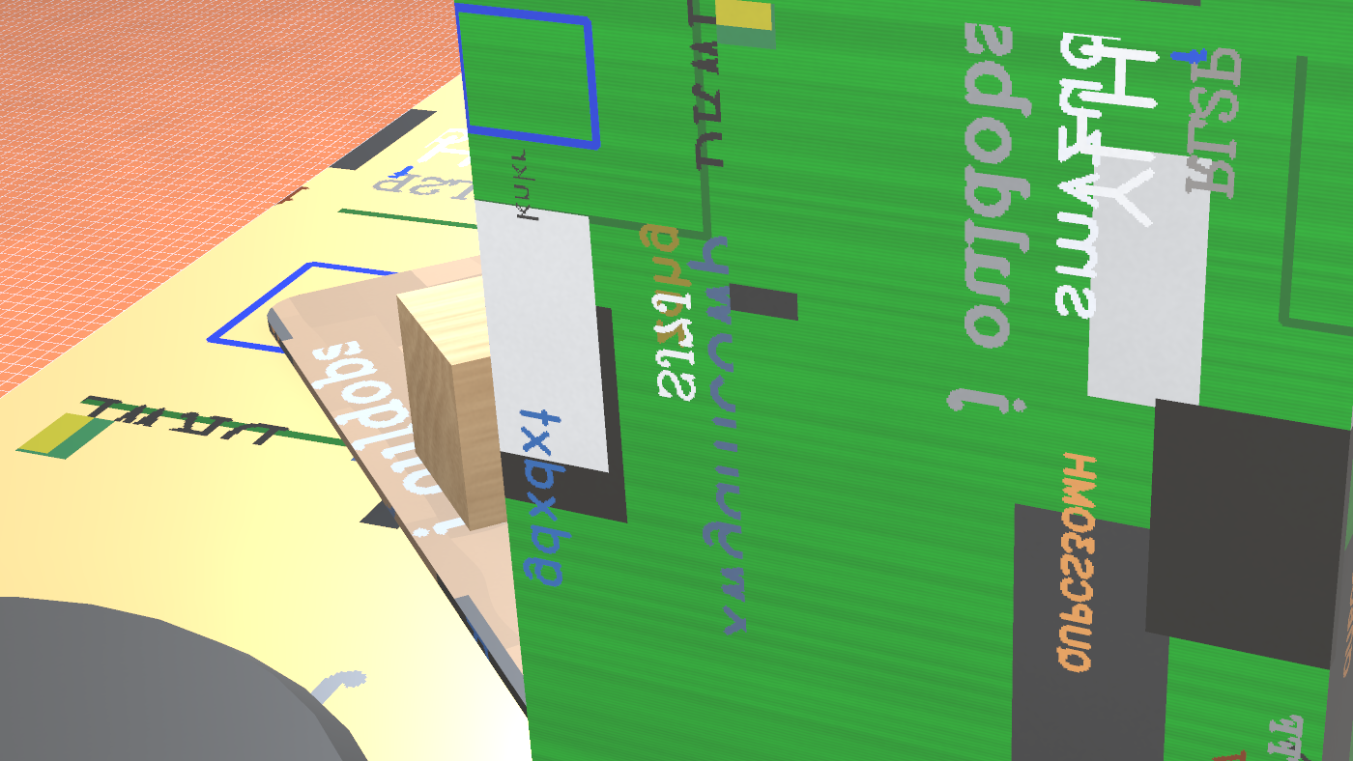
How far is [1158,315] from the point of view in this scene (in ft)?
0.75

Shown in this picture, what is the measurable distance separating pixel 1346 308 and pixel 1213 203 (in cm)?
1.6

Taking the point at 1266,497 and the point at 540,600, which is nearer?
the point at 1266,497

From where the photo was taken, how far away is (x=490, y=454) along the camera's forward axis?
419mm

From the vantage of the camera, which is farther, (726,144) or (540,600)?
(540,600)

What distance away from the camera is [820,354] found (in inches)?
9.75

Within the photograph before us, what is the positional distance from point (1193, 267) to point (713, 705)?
8.6cm

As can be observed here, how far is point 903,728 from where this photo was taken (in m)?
0.27

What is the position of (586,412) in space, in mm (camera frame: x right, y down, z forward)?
(-10, 4, 266)

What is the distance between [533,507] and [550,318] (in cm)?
2.6

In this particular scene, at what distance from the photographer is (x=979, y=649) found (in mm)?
255

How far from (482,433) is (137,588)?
6.8cm

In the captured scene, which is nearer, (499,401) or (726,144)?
(726,144)

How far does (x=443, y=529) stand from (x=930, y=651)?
0.18 meters

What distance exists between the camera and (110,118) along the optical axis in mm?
2439

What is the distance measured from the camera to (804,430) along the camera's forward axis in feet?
0.83

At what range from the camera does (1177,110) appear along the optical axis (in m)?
0.22

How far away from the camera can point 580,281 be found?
0.846ft

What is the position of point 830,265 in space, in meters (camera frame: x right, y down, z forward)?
(0.016, -0.012, 0.242)

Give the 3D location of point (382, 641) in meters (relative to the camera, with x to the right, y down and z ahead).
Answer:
(-0.051, 0.045, 0.397)

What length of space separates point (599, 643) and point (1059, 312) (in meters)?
0.08
